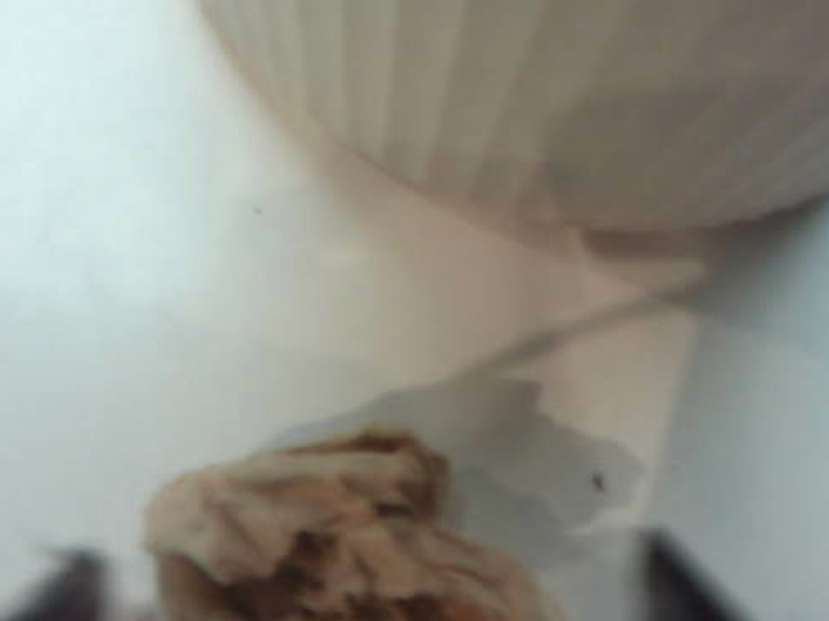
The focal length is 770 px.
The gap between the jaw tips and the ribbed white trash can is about 0.070 metres.
